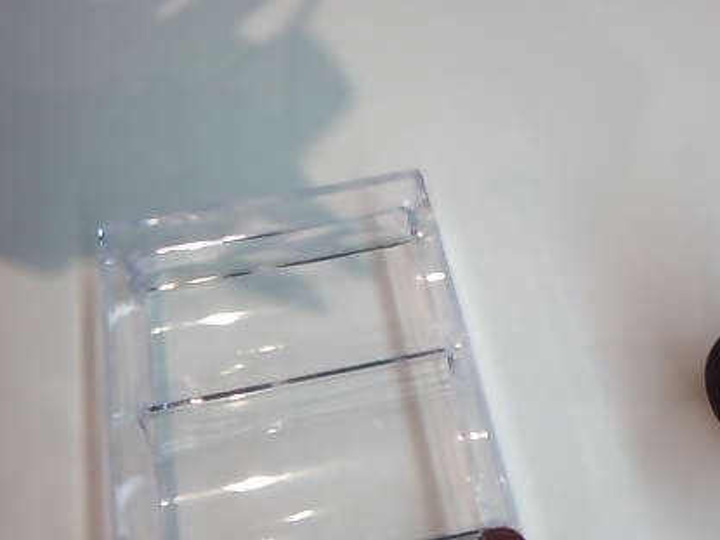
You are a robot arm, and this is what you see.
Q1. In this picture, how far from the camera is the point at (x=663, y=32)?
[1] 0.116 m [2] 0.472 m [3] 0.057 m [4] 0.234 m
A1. [4] 0.234 m

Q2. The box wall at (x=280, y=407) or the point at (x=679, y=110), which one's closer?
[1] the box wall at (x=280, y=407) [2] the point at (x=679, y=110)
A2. [1] the box wall at (x=280, y=407)

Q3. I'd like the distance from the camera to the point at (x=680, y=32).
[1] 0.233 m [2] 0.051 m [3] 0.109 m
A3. [1] 0.233 m

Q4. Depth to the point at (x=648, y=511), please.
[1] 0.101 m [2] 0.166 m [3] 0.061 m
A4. [2] 0.166 m

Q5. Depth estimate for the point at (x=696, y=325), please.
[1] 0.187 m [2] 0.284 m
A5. [1] 0.187 m

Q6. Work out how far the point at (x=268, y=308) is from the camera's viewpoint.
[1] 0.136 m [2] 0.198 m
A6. [2] 0.198 m

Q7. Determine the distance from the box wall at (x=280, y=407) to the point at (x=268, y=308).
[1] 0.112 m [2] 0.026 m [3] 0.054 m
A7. [2] 0.026 m

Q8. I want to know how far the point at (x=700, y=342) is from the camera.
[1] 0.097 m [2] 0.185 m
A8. [2] 0.185 m

